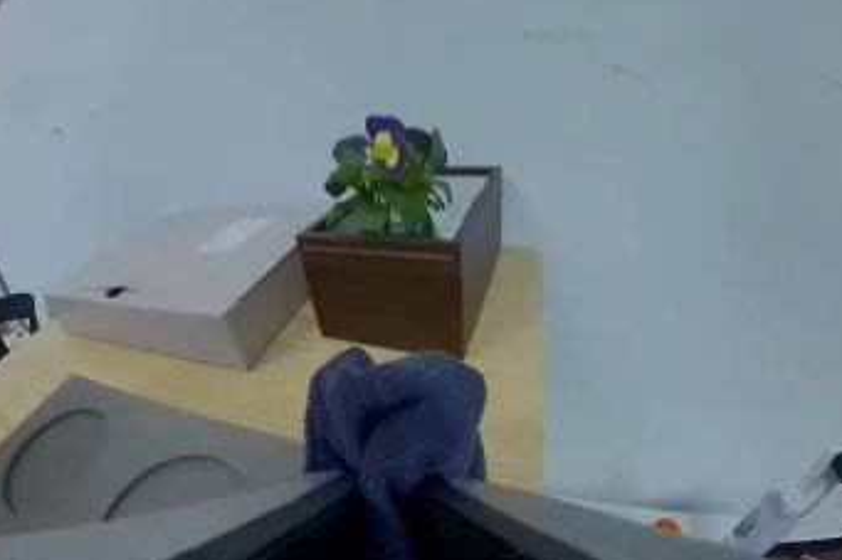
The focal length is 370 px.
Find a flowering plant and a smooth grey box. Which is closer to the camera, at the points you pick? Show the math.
Flowering plant: pixel (391, 166), depth ≈ 24.0 cm
Smooth grey box: pixel (203, 284), depth ≈ 30.2 cm
Comparison: 24.0 < 30.2
Answer: flowering plant
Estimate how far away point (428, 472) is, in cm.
9.8
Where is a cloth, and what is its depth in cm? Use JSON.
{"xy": [396, 425], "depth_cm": 10.1}
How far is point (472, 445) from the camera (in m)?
0.104
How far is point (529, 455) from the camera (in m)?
0.202
